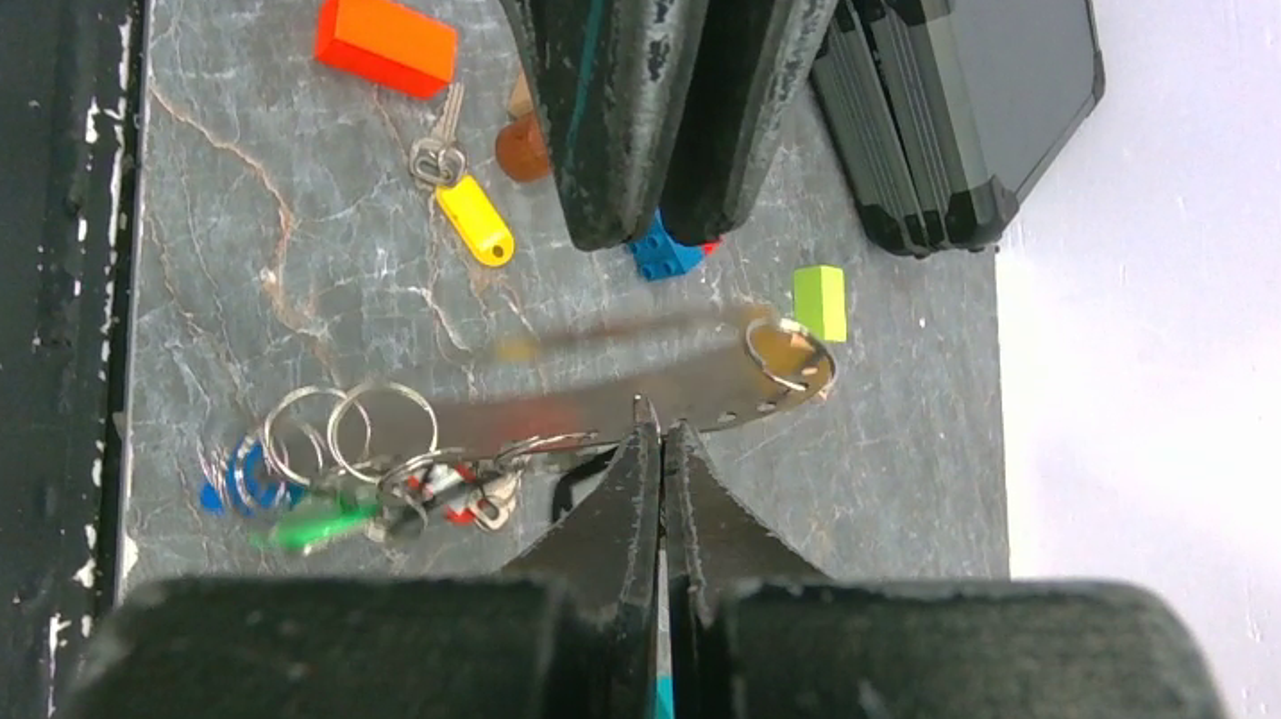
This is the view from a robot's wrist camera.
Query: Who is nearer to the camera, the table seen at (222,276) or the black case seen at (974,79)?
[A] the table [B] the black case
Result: A
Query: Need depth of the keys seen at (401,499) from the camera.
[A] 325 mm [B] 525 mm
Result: A
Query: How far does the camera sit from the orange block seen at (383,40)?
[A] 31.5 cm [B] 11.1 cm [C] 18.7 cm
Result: A
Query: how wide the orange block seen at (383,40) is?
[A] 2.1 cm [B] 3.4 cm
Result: B
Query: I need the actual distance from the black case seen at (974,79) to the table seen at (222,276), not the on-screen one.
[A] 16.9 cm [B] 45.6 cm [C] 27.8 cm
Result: B
